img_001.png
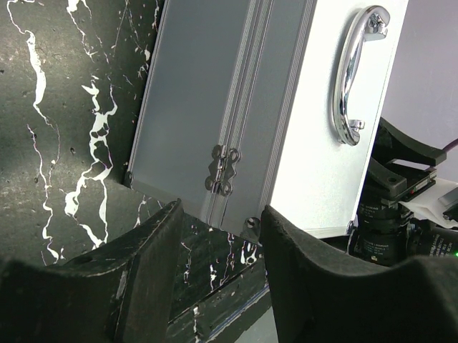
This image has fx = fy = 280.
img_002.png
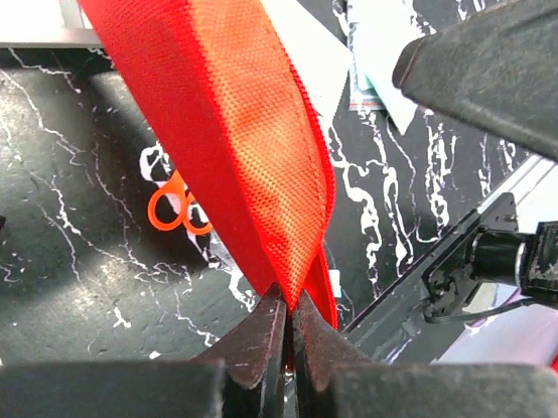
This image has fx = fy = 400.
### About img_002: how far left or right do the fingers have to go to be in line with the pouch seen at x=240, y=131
left by 0.5 in

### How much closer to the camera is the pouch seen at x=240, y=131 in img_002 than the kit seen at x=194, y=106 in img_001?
2.9 in

